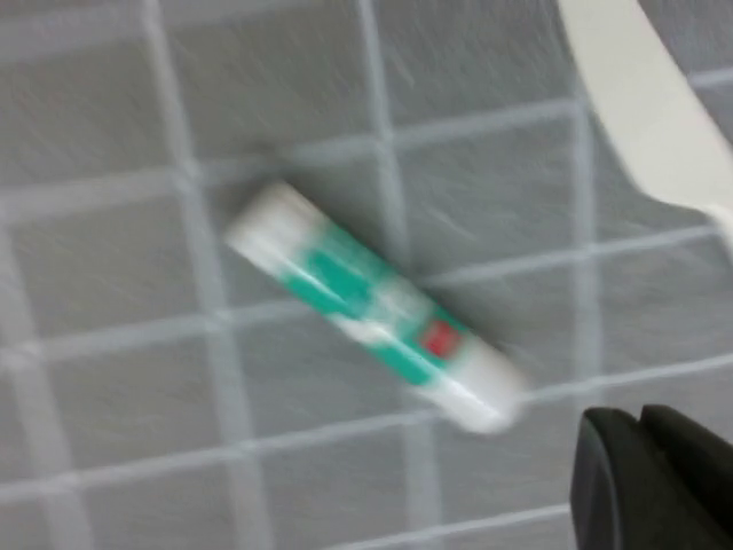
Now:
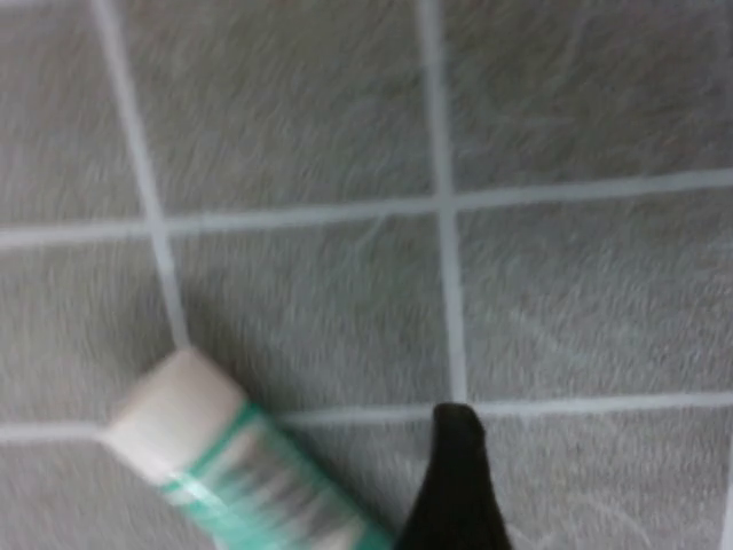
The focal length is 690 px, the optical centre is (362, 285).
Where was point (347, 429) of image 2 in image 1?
[294, 318]
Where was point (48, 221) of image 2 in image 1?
[57, 179]
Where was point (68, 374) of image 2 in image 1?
[77, 298]
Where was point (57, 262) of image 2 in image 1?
[65, 210]
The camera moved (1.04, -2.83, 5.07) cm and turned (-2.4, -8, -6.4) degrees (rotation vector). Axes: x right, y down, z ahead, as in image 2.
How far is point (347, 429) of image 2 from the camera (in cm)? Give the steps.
Same point in image 1: (294, 318)
Lens distortion: small
Corrected for the turn = (294, 318) rotated by (2.4, 8, 6.4) degrees = (389, 287)
Shift in y = 287 - 429 = -142 px
Pixels from centre = 287 - 285 = 2 px
Depth = (focal length * move down - pixels from centre * move ahead) / shift = (690 * (-2.83) - 2 * 5.07) / (-142) = (-1952.7 - 10.14) / (-142) = -1962.84 / (-142) = 13.8 cm
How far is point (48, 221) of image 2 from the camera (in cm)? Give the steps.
Same point in image 1: (57, 179)
Lens distortion: small
Corrected for the turn = (57, 179) rotated by (2.4, 8, 6.4) degrees = (178, 128)
Shift in x = 178 - 48 = 130 px
Pixels from centre = 178 - 362 = -184 px
Depth = (focal length * move right - pixels from centre * move ahead) / shift = (690 * 1.04 - (-184) * 5.07) / 130 = (717.6 - (-932.88)) / 130 = 1650.48 / 130 = 12.7 cm
